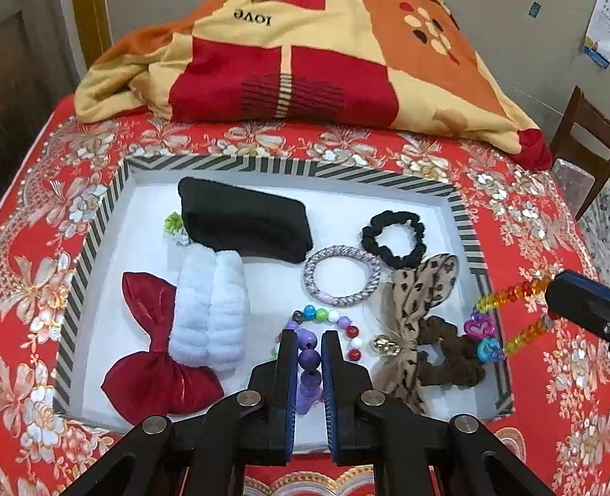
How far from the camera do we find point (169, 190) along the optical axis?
267mm

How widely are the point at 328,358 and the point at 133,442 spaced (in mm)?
68

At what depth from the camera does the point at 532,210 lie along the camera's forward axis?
356 millimetres

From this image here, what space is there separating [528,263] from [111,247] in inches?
17.48

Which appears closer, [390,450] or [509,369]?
[390,450]

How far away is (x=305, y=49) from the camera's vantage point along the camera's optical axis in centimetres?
33.7

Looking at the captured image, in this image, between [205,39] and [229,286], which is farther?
[205,39]

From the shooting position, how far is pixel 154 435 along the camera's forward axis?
0.189 feet

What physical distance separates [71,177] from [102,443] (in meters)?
0.28

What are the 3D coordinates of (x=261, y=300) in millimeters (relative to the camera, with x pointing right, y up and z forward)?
(-33, -39, 225)

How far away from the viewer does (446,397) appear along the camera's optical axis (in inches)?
7.98

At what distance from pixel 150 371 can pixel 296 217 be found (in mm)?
159

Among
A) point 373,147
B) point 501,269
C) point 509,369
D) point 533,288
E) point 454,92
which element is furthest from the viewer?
point 454,92

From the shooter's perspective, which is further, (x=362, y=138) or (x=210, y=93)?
(x=362, y=138)

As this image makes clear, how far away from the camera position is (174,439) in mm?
62

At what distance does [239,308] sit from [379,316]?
11.2cm

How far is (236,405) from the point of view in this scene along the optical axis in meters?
0.07

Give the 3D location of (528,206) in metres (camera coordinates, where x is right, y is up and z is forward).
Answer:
(0.326, 0.067, 0.357)

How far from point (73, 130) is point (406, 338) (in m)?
0.46

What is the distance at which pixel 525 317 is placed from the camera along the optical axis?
0.843 ft

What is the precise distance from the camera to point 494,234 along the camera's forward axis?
31.0 cm

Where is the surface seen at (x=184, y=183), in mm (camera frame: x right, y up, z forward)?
(-90, 49, 212)

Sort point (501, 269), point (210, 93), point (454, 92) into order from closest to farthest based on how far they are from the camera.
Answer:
point (501, 269) < point (210, 93) < point (454, 92)
